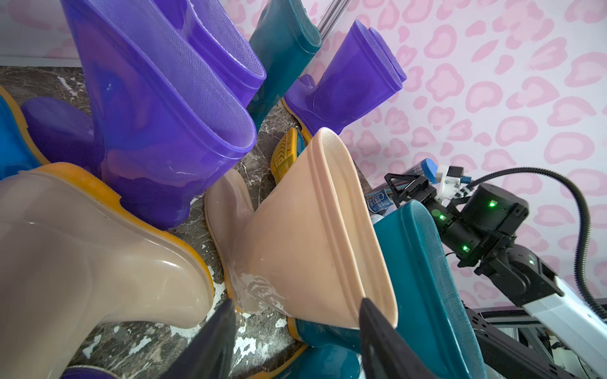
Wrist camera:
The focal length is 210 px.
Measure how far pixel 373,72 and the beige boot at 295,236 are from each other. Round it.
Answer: 42 cm
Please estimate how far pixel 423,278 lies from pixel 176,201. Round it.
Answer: 30 cm
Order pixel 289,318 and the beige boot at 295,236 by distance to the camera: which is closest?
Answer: the beige boot at 295,236
